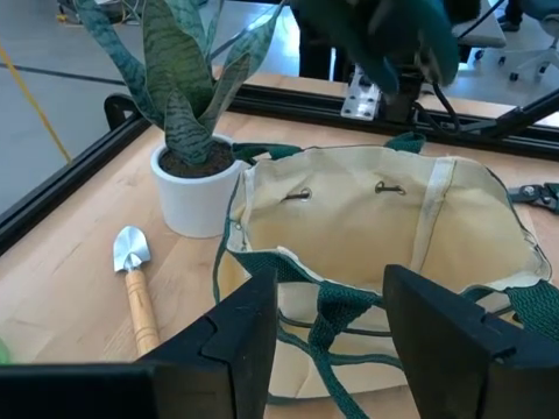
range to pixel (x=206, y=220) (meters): 0.383
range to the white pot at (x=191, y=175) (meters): 0.367
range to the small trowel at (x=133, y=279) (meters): 0.342
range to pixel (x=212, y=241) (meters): 0.399
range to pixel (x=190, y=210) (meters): 0.371
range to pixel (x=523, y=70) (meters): 2.945
